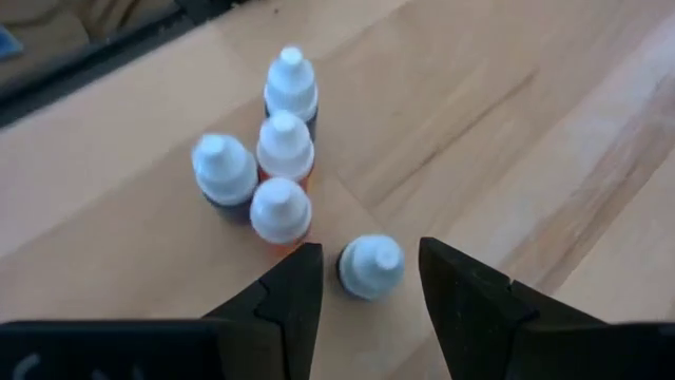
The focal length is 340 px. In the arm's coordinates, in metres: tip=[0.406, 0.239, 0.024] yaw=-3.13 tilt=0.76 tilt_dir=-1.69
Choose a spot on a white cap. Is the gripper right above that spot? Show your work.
White cap: at (224, 163)
Spot straight below the gripper: (372, 250)
Error right in the image ~ -0.044 m
Error up in the image ~ 0.016 m
Image right, in the arm's axes = (cos(yaw), sin(yaw)) = (cos(-3.13), sin(-3.13)) = (-1.000, -0.012)
Image up, in the arm's axes = (-sin(yaw), cos(yaw)) = (0.012, -1.000)
Move = error right * image right + error up * image up = -0.044 * (-1.000, -0.012) + 0.016 * (0.012, -1.000) = (0.044, -0.015) m
Goal = tip + move = (0.406, 0.239) + (0.044, -0.015) = (0.450, 0.224) m
Length of the move = sqrt(0.044**2 + (-0.015)**2) = 0.046 m
Lined up (within 0.02 m)? 0.046 >= 0.02, so no
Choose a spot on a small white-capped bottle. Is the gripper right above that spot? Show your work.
Small white-capped bottle: at (285, 149)
Spot straight below the gripper: (372, 250)
Error right in the image ~ -0.029 m
Error up in the image ~ 0.021 m
Image right, in the arm's axes = (cos(yaw), sin(yaw)) = (cos(-3.13), sin(-3.13)) = (-1.000, -0.012)
Image up, in the arm's axes = (-sin(yaw), cos(yaw)) = (0.012, -1.000)
Move = error right * image right + error up * image up = -0.029 * (-1.000, -0.012) + 0.021 * (0.012, -1.000) = (0.029, -0.021) m
Goal = tip + move = (0.406, 0.239) + (0.029, -0.021) = (0.435, 0.218) m
Length of the move = sqrt(0.029**2 + (-0.021)**2) = 0.036 m
Lined up (within 0.02 m)? 0.036 >= 0.02, so no
